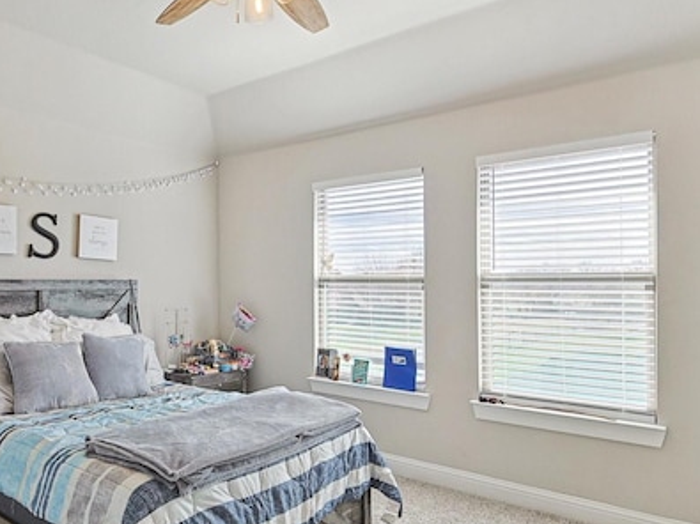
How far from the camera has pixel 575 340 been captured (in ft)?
10.5

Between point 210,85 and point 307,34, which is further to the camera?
point 210,85

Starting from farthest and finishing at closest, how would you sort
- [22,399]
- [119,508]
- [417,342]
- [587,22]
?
1. [417,342]
2. [587,22]
3. [22,399]
4. [119,508]

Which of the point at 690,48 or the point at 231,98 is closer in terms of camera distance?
the point at 690,48

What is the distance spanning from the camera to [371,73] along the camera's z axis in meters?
3.46

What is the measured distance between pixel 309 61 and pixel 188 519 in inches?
110

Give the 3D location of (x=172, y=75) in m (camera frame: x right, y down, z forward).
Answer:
(-1.23, -1.28, 3.56)

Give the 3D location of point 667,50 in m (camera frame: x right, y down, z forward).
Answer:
(1.52, -1.03, 2.93)

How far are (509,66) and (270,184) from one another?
196 cm

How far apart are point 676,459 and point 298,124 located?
9.95 feet

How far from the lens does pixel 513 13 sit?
2.91 m

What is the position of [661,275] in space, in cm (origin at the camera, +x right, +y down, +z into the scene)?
(155, 7, 299)

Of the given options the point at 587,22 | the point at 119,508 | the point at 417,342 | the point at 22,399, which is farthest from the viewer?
the point at 417,342

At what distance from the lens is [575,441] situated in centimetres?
314

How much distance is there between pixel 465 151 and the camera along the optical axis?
352cm

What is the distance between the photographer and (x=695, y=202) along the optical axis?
2.93m

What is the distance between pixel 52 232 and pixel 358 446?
7.94 ft

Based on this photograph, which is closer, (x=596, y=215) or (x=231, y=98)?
(x=596, y=215)

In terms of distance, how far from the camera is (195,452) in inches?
71.5

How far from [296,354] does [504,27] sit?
8.44 ft

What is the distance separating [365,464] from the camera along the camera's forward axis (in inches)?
102

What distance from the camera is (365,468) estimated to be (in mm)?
2578

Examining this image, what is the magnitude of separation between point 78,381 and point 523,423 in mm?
2528
